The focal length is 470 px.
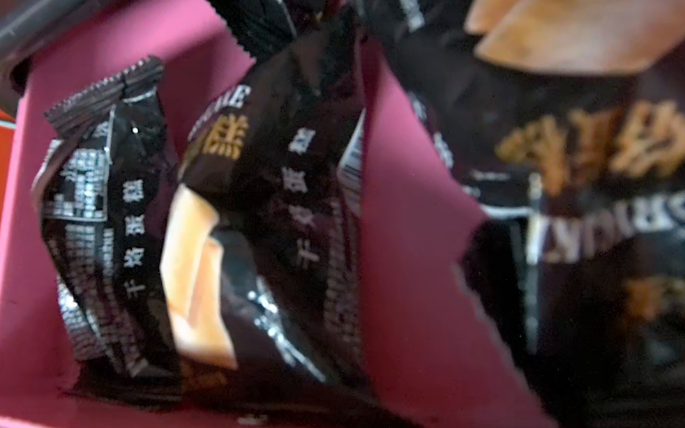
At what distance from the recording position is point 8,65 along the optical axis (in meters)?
0.14

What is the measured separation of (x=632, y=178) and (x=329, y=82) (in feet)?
0.20

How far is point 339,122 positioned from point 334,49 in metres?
0.02

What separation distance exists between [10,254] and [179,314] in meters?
0.08

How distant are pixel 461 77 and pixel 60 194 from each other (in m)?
0.10

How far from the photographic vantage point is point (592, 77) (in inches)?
3.27

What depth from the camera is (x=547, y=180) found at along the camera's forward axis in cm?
8.8

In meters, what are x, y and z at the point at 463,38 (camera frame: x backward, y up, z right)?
(-0.092, 0.031, 0.021)

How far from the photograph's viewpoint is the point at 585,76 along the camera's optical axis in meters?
0.08

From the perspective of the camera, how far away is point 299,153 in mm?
111

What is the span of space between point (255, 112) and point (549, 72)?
0.185 feet

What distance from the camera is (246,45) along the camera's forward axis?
0.13m

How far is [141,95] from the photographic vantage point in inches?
4.69

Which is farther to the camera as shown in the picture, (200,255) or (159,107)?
(159,107)

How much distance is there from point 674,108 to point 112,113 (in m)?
0.12

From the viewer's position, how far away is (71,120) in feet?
0.39

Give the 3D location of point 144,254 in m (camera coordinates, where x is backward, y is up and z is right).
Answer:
(-0.117, -0.010, -0.053)

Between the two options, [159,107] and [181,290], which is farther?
[159,107]

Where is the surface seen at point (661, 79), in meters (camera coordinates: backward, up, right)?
(-0.080, 0.019, 0.047)

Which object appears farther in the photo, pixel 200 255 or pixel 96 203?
pixel 96 203

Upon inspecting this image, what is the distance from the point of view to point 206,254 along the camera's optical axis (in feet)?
0.31
